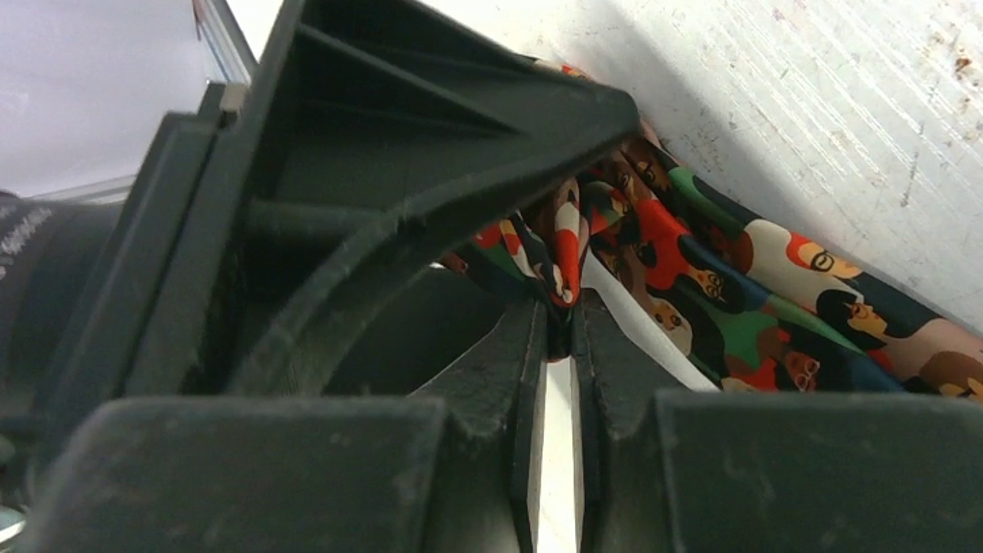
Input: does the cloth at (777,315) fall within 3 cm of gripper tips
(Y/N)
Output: N
